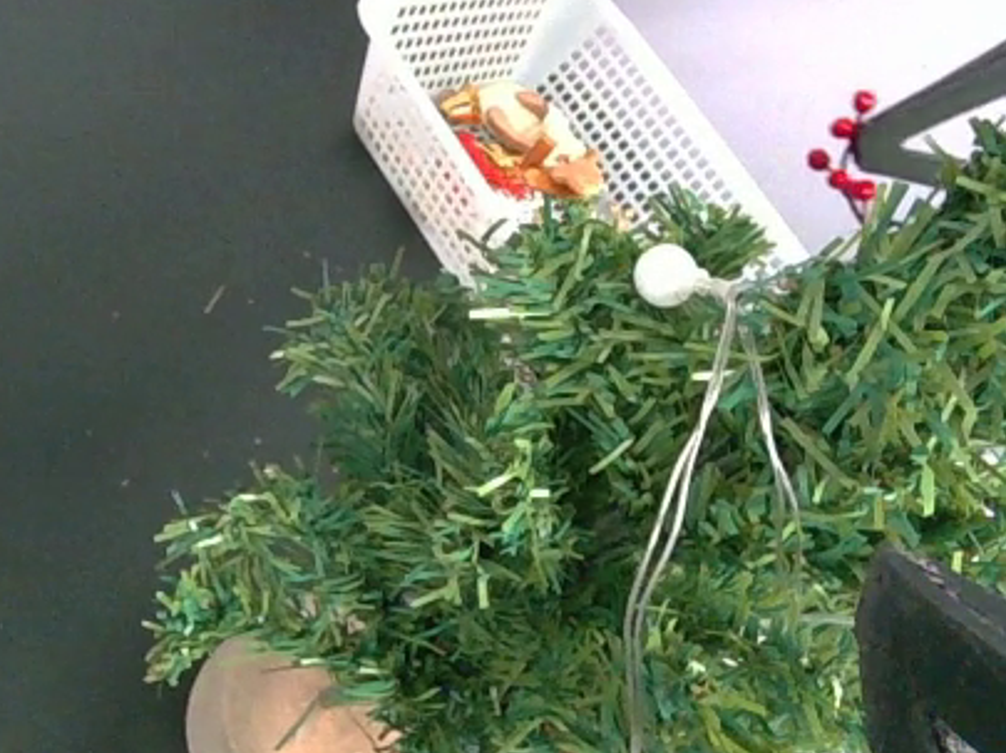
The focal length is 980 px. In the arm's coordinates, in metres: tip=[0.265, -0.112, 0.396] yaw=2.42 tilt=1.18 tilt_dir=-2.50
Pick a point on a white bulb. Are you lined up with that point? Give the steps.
White bulb: pixel (666, 274)
Where the gripper would land if lowered vertically: below the image
Error right in the image ~ 0.096 m
Error up in the image ~ 0.115 m
Image right, in the arm's axes = (cos(yaw), sin(yaw)) = (cos(2.42), sin(2.42)) = (-0.751, 0.661)
Image up, in the arm's axes = (-sin(yaw), cos(yaw)) = (-0.661, -0.751)
Move = error right * image right + error up * image up = 0.096 * (-0.751, 0.661) + 0.115 * (-0.661, -0.751) = (-0.148, -0.023) m
Target = tip + move = (0.265, -0.112) + (-0.148, -0.023) = (0.117, -0.135) m
Length of the move = sqrt((-0.148)**2 + (-0.023)**2) = 0.150 m
Lined up (within 0.02 m)? 0.150 >= 0.02, so no
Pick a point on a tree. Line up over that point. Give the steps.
Tree: pixel (458, 560)
Where the gripper would land if lowered vertically: below the image
Error right in the image ~ 0.073 m
Error up in the image ~ 0.063 m
Image right, in the arm's axes = (cos(yaw), sin(yaw)) = (cos(2.42), sin(2.42)) = (-0.751, 0.661)
Image up, in the arm's axes = (-sin(yaw), cos(yaw)) = (-0.661, -0.751)
Move = error right * image right + error up * image up = 0.073 * (-0.751, 0.661) + 0.063 * (-0.661, -0.751) = (-0.096, 0.001) m
Target = tip + move = (0.265, -0.112) + (-0.096, 0.001) = (0.169, -0.111) m
Length of the move = sqrt((-0.096)**2 + 0.001**2) = 0.096 m
Lined up to begin with (within 0.02 m)? 0.096 >= 0.02, so no
